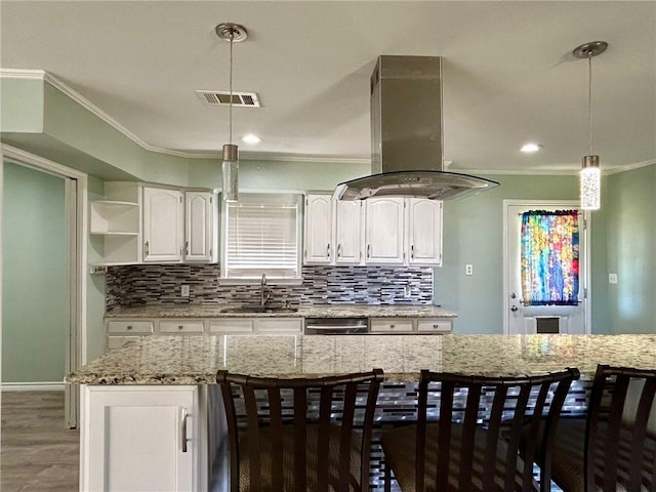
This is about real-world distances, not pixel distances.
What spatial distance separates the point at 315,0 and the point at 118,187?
9.25ft

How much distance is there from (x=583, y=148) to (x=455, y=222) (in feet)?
4.64

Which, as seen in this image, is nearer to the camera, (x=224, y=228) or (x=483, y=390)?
(x=483, y=390)

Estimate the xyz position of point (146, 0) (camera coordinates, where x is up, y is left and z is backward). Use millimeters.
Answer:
(947, 702, -1596)

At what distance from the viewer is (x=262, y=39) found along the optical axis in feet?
6.16

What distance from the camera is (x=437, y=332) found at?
12.8 feet

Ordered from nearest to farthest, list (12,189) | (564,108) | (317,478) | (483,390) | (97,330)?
(317,478) → (483,390) → (564,108) → (97,330) → (12,189)

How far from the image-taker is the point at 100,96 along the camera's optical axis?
8.43ft

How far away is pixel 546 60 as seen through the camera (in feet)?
6.84

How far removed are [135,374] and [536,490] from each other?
1.43 m

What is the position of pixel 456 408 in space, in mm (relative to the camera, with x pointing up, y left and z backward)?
(-722, -571, -1838)

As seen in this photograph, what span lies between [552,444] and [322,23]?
1.85m

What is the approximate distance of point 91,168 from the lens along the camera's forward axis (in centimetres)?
316

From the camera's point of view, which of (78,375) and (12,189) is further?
(12,189)

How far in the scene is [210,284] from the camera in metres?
4.37

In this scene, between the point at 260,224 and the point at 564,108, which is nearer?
the point at 564,108

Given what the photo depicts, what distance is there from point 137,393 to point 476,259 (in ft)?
13.1

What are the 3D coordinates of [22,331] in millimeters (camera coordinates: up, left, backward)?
(-884, 3160, -4273)

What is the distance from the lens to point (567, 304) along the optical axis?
471 cm

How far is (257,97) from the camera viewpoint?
2.59 m

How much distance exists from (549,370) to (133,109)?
9.35ft

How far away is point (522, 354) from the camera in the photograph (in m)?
1.84

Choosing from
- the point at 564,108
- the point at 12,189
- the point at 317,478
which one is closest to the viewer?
the point at 317,478
